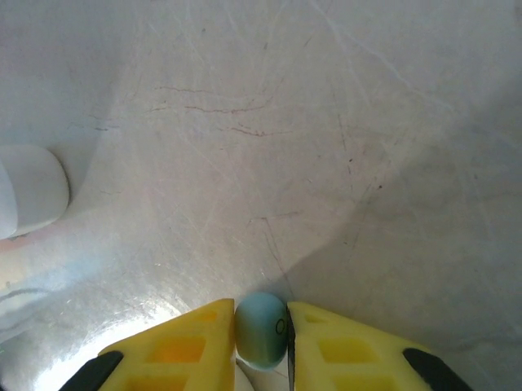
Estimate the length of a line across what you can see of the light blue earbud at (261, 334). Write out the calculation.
Physical size ≈ 2.0 cm
Endpoints: (261, 292), (261, 370)
Size in pixels = 370 - 292 = 78 px
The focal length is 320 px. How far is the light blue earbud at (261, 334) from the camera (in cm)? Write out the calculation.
Distance from the camera = focal length × physical size / size in pixels = 320 × 2.0 / 78 = 8.2 cm
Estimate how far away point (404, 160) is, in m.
0.067
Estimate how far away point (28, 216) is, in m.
0.140
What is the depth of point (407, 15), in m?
0.061
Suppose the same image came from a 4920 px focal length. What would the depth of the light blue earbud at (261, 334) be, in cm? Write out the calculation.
Distance from the camera = focal length × physical size / size in pixels = 4920 × 2.0 / 78 = 126.2 cm
